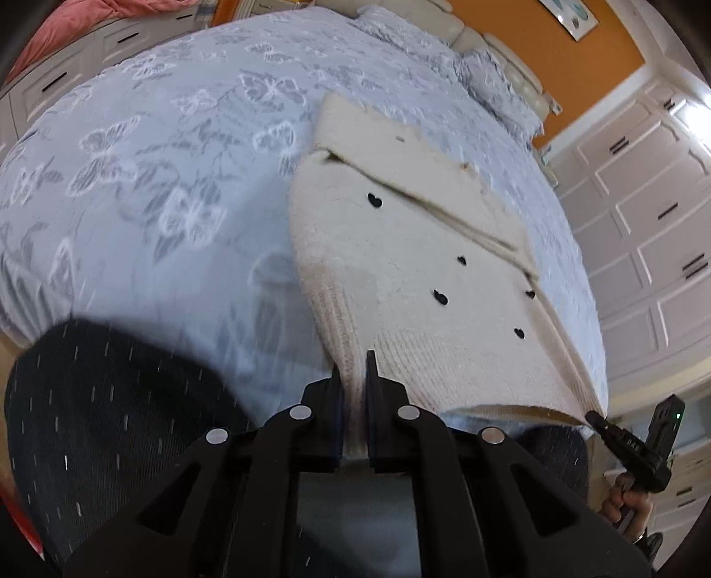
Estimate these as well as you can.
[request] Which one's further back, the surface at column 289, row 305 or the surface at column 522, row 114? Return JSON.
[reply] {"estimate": "surface at column 522, row 114"}
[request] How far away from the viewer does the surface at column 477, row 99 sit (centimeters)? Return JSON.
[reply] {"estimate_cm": 122.3}
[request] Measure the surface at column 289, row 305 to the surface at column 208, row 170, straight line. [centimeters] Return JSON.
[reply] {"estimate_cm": 18.0}
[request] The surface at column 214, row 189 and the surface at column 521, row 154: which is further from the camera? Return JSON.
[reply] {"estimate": "surface at column 521, row 154"}
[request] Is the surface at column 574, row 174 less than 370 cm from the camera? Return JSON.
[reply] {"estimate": true}
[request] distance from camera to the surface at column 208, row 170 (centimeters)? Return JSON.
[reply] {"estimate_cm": 25.3}
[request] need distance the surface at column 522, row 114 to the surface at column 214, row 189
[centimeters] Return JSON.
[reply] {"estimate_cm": 188.0}
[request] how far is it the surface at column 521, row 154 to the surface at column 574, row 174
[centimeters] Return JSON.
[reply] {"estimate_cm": 121.2}
